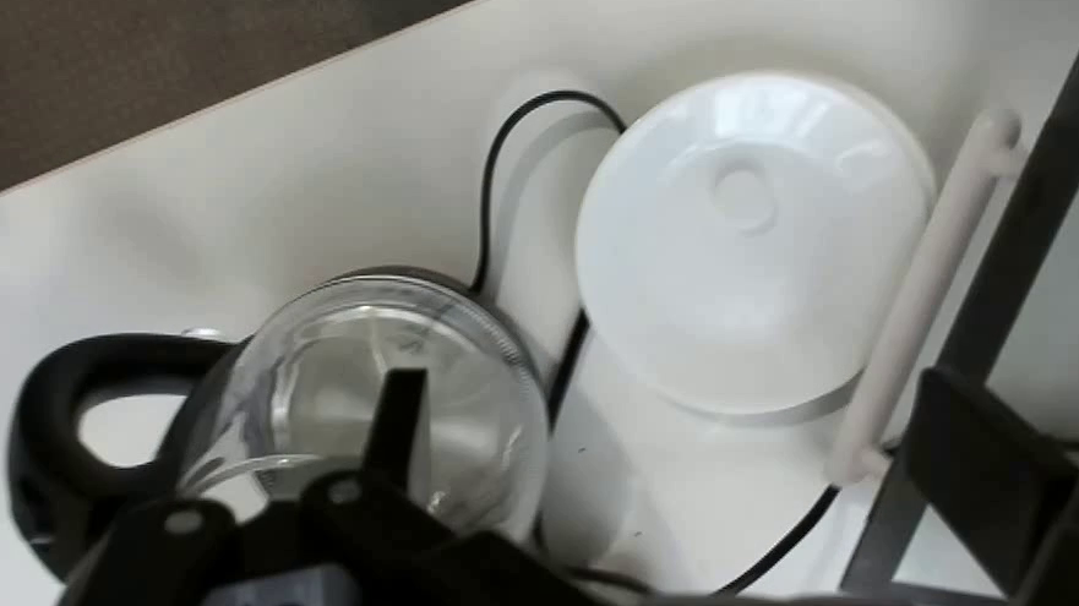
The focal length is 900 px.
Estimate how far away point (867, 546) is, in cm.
44.0
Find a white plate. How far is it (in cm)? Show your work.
Position in the image: (758, 198)
Endpoints: (672, 398), (813, 76)
Apparent size = √((813 - 672)² + (398 - 76)²) = 352 px
Actual size ≈ 17.3 cm
Depth = focal length · actual size / apparent size = 900 · 17.3 / 352 = 44.2 cm
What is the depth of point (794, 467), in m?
0.498
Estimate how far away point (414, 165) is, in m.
0.462
